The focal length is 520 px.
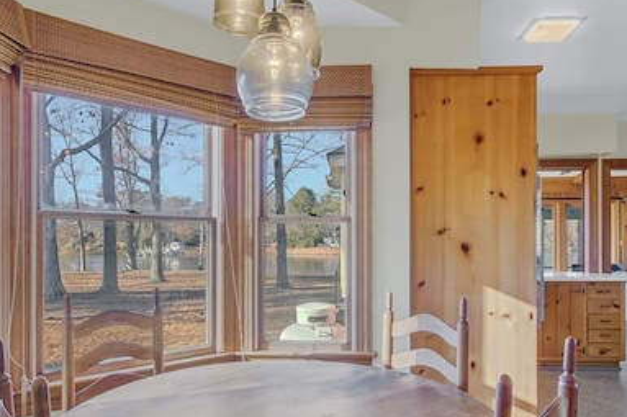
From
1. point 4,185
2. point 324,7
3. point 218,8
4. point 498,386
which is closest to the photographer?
point 498,386

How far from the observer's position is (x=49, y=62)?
7.03ft

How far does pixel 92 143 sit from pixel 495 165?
1.98 metres

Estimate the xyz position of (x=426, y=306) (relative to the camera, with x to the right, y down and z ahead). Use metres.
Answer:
(0.60, 0.52, 2.68)

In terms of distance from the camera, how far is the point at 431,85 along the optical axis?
276cm

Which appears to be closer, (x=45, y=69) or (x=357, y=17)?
(x=45, y=69)

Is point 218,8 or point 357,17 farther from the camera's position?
point 357,17

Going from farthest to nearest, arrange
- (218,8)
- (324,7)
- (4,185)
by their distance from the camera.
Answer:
(324,7)
(4,185)
(218,8)

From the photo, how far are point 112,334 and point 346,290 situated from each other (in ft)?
3.93

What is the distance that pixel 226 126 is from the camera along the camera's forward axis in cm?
268

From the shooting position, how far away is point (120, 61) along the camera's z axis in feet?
7.65

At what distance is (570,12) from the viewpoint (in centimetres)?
306

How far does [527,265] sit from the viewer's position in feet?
8.84

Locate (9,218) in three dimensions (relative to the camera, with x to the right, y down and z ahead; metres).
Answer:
(-1.19, 0.04, 2.06)

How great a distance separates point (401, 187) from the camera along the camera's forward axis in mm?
2710

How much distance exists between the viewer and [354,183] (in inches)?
108

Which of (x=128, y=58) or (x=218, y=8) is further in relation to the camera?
(x=128, y=58)

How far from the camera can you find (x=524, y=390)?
2627 mm

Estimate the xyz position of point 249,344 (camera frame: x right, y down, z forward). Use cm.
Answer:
(-33, 72, 269)

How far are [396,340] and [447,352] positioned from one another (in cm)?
29

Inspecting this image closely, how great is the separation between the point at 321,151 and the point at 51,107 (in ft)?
4.24

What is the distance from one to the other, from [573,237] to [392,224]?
7.92 m

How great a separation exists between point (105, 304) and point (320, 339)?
1.10 m
